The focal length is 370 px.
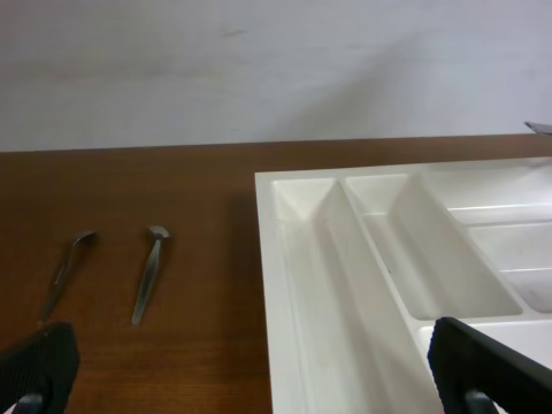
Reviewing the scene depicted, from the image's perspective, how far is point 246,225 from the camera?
0.423m

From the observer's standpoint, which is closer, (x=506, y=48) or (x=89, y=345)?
(x=89, y=345)

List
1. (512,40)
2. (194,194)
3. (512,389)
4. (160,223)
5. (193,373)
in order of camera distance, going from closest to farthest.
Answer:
1. (512,389)
2. (193,373)
3. (160,223)
4. (194,194)
5. (512,40)

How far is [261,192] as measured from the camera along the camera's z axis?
388 millimetres

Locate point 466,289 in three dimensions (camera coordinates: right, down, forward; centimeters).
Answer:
(15.6, 6.8, 31.4)

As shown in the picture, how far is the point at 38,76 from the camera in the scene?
1.812 feet

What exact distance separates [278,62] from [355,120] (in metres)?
0.154

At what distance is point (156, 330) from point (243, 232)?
0.147 meters

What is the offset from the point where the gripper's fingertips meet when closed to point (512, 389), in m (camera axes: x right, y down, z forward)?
(0.048, -0.001, -0.026)

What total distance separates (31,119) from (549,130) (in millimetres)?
846

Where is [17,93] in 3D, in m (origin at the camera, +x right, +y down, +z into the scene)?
(-0.406, -0.178, 0.563)

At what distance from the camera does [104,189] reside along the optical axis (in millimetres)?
498

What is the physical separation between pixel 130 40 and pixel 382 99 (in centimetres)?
39.2

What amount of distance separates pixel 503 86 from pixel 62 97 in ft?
2.266

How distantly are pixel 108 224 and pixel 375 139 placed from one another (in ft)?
1.403

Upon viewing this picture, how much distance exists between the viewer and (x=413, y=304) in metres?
0.330

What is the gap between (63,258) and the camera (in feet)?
1.236

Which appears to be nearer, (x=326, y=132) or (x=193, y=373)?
(x=193, y=373)

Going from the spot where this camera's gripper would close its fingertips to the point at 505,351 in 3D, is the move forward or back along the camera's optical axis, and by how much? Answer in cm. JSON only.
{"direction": "back", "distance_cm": 2.0}

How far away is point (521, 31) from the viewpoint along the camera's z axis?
0.559m

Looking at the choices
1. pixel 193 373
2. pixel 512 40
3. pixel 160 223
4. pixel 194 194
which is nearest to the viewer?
pixel 193 373

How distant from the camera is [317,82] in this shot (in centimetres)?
57.8

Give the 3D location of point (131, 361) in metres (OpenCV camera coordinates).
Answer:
(-0.110, 0.118, 0.277)

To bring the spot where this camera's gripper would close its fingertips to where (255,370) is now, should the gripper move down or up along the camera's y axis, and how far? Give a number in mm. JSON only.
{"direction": "down", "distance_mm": 86}

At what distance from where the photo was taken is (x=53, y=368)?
0.269 feet

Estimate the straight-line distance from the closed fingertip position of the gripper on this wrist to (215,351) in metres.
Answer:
0.209

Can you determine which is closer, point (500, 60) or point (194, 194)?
point (194, 194)
